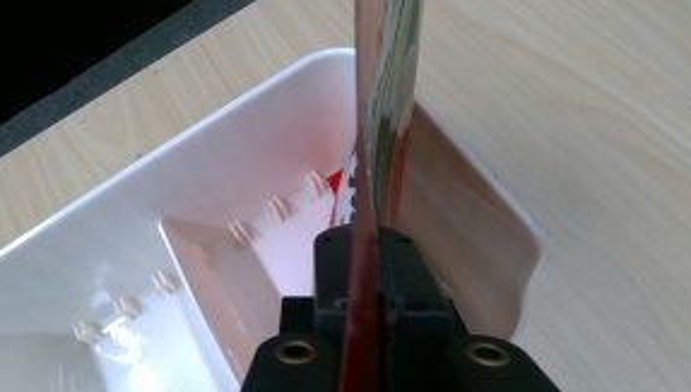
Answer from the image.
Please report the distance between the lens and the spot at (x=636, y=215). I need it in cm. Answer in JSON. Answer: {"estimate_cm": 28}
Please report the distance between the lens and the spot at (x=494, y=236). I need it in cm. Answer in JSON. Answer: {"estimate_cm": 21}
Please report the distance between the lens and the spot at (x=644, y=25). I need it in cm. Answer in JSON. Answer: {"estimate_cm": 33}
